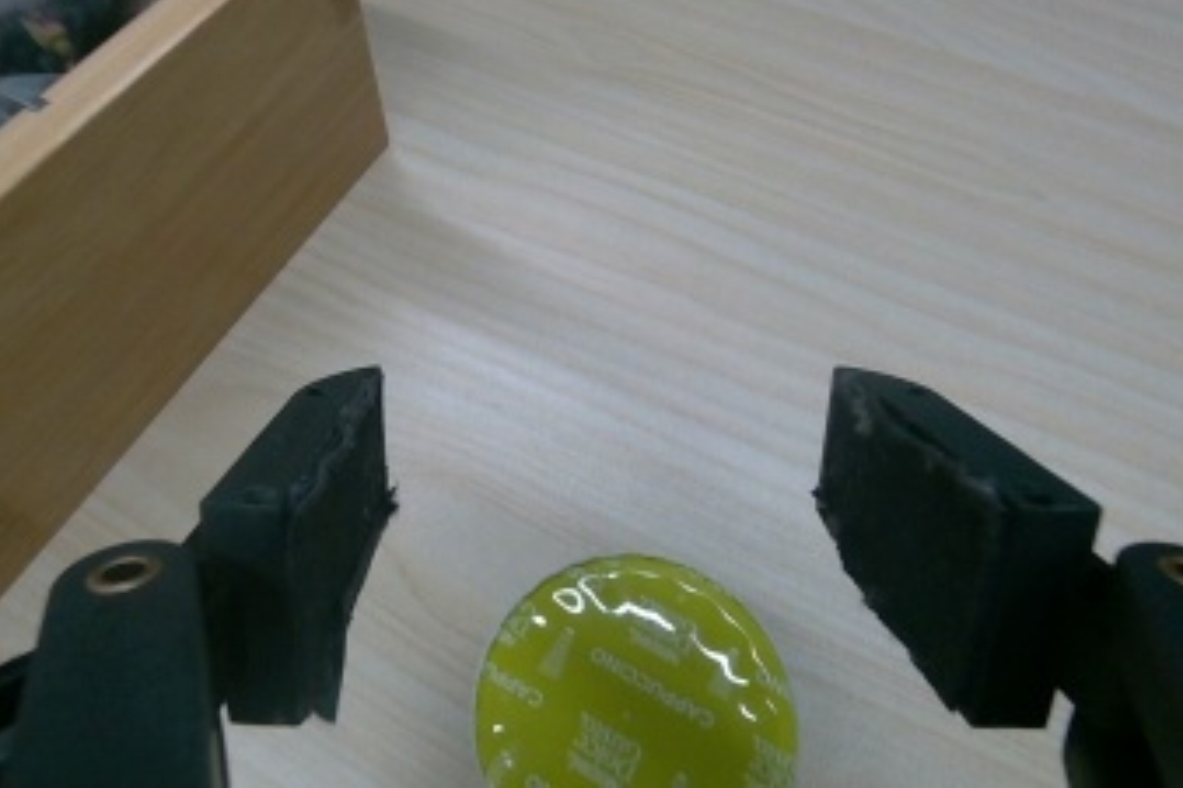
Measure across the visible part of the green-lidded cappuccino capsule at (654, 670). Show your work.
True span ~ 5.1 cm
Edges: (481, 670), (782, 670)
Span in pixels = 782 - 481 = 301 px
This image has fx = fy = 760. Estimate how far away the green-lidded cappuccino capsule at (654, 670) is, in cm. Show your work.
Depth = focal length * true span / span in pixels = 760 * 5.1 / 301 = 12.9 cm
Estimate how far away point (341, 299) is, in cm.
20.9
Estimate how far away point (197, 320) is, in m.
0.19
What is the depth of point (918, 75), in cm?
25.5
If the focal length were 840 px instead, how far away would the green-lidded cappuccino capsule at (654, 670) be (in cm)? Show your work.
Depth = focal length * true span / span in pixels = 840 * 5.1 / 301 = 14.2 cm
